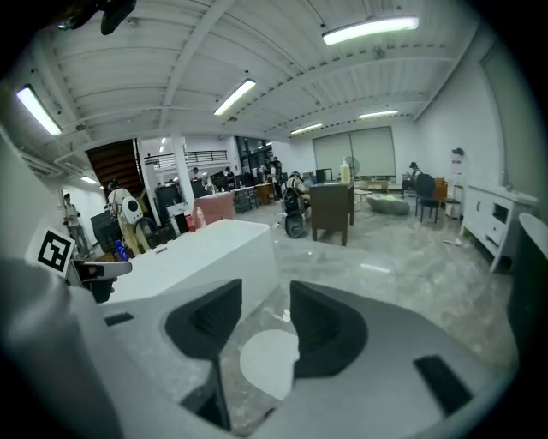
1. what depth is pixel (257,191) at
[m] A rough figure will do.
roughly 4.77 meters
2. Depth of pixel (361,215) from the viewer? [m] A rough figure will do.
roughly 2.28 meters
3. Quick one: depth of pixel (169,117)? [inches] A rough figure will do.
roughly 83 inches
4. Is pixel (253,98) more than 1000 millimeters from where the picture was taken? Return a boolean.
true
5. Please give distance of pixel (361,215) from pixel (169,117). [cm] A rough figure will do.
roughly 479 centimeters
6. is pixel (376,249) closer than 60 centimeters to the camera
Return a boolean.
false
